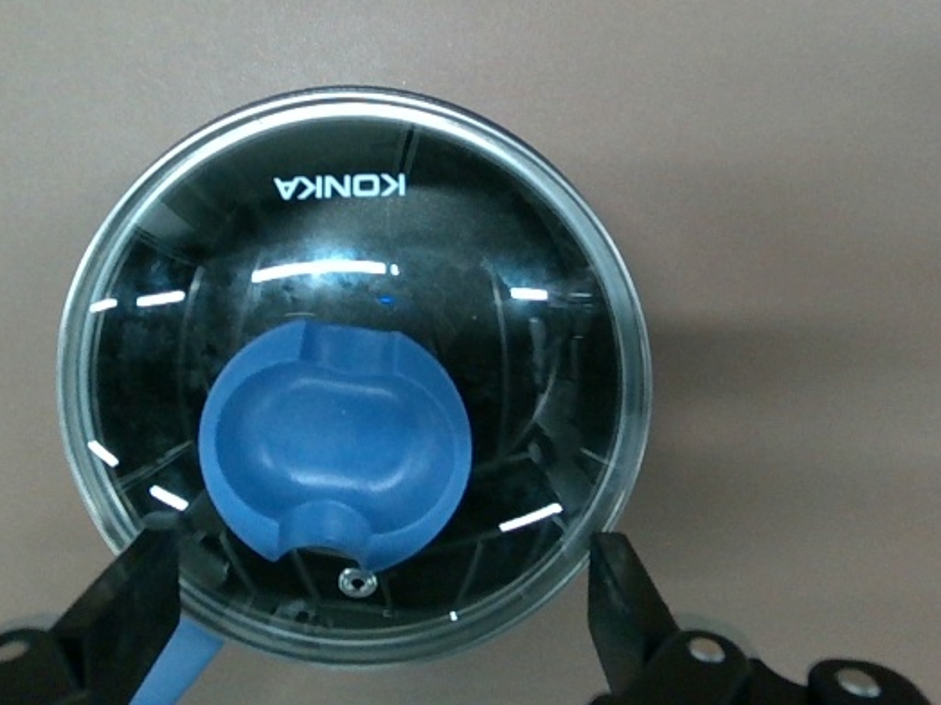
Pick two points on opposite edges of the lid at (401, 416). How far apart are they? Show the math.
Actual span ≈ 16.6 cm
Edge pixels: (135, 184), (576, 570)
Span in pixels = sqrt((576 - 135)^2 + (570 - 184)^2) = 586 px
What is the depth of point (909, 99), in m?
0.273
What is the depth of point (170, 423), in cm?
20.5
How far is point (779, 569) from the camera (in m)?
0.297
